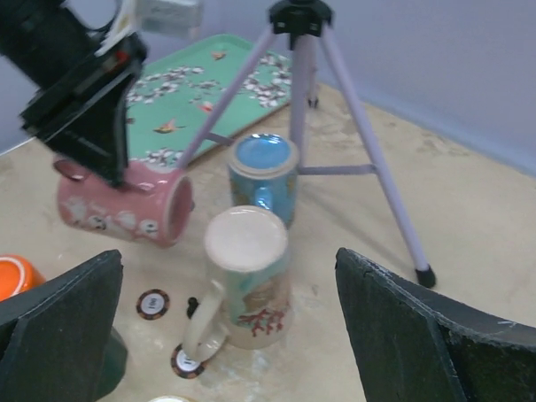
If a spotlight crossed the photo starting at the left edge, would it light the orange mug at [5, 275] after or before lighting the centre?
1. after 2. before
2
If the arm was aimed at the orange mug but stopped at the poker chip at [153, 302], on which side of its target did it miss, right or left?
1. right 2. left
1
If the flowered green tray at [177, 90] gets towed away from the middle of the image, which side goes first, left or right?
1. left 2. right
1
